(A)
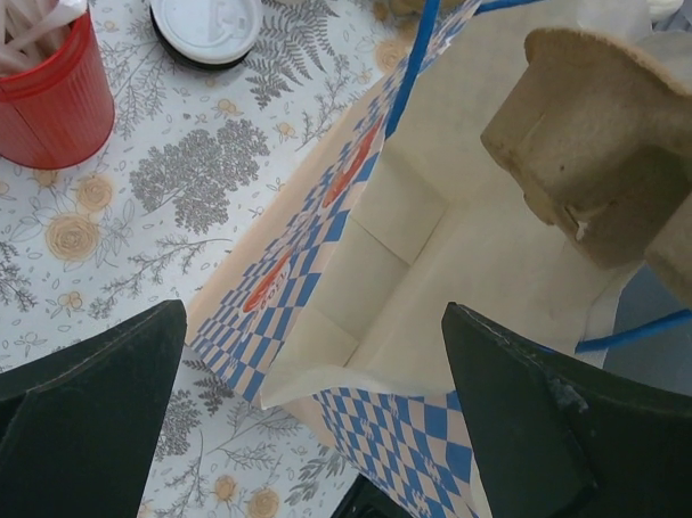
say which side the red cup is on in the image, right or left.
left
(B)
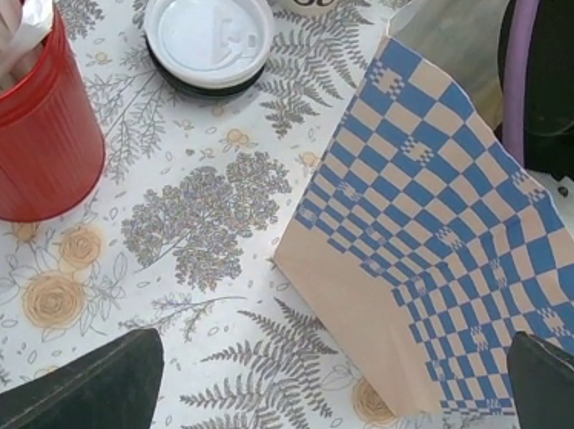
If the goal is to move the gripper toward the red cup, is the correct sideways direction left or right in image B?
left
